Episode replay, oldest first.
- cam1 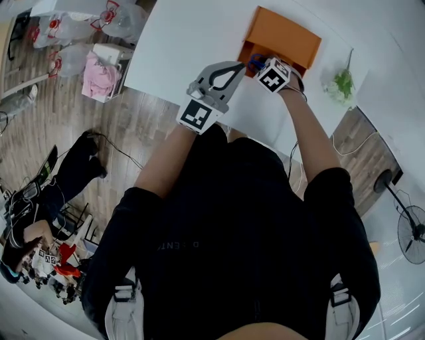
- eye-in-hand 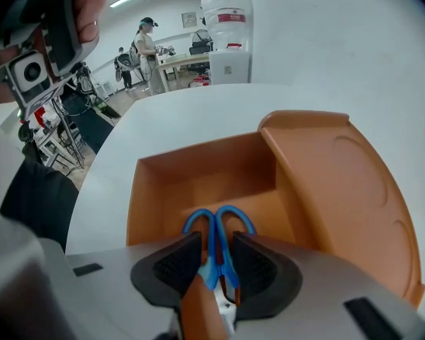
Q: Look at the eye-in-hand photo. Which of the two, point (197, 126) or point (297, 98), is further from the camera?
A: point (297, 98)
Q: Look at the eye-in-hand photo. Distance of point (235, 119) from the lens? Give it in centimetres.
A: 21.9 cm
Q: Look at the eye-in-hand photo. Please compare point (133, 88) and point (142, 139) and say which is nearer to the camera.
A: point (142, 139)
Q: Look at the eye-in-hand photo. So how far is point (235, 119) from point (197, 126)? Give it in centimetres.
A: 7.5 cm
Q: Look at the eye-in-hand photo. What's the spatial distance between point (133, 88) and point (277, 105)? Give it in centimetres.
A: 433.3 cm
